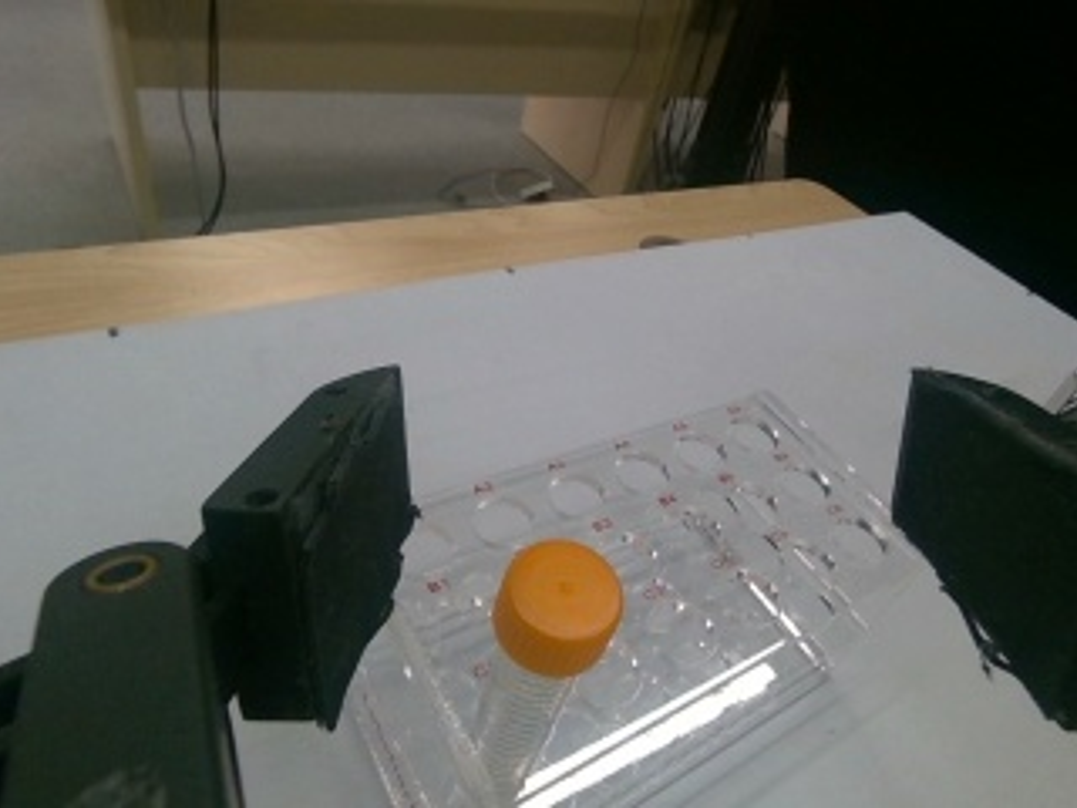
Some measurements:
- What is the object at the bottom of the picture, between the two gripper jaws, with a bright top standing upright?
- A clear tube with an orange cap
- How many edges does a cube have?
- A cube has twelve edges.
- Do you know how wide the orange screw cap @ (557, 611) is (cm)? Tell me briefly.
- roughly 2.0 cm
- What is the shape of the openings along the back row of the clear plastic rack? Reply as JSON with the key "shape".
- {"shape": "round"}
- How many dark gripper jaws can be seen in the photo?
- Two gripper jaws can be seen.
